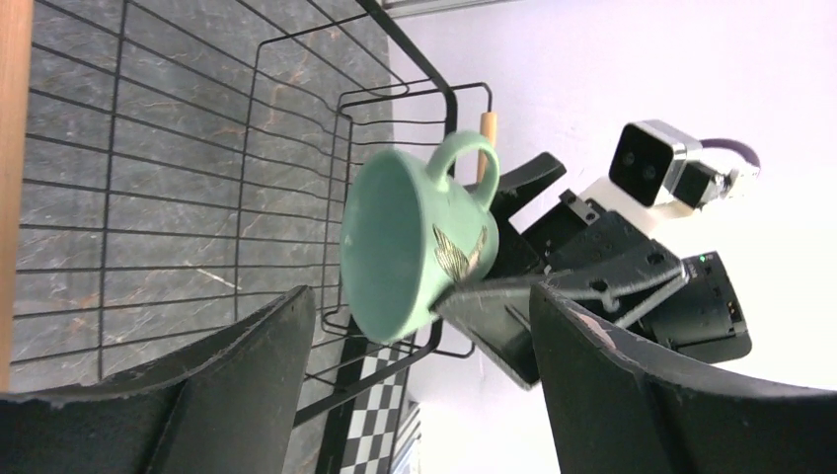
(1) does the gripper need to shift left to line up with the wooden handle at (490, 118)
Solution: No.
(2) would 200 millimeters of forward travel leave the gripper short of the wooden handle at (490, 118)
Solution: Yes.
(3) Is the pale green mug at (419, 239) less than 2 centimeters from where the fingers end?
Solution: No.
